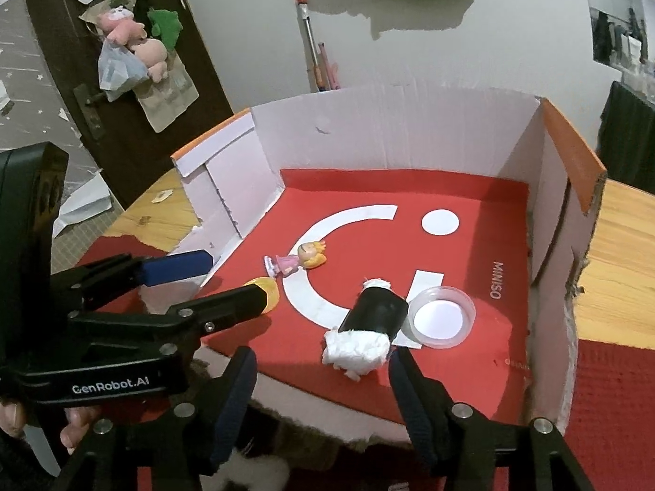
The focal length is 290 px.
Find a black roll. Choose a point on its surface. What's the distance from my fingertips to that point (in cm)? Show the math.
Where the fingertips would meet: pixel (323, 358), depth ≈ 12.9 cm
Black roll: pixel (379, 311), depth ≈ 16.7 cm
Forward = object depth - fingertip depth = 16.7 - 12.9 = 3.8 cm
Right of the fingertips ≈ 3.2 cm
Down from the fingertips ≈ -1.7 cm
Total distance = sqrt(forward^2 + right^2 + down^2) = sqrt(3.8^2 + 3.2^2 + (-1.7)^2) = 5.3 cm
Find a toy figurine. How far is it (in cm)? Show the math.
Position in the image: (308, 255)
Opposite edges: (266, 269), (324, 250)
Size in pixels = sqrt((324 - 266)^2 + (269 - 250)^2) = 61 px
Actual size ≈ 4.7 cm
Depth = focal length * actual size / size in pixels = 290 * 4.7 / 61 = 22.3 cm
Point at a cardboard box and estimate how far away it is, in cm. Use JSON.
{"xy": [486, 134], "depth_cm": 18.2}
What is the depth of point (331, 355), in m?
0.154
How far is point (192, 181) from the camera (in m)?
0.227
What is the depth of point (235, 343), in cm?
19.7
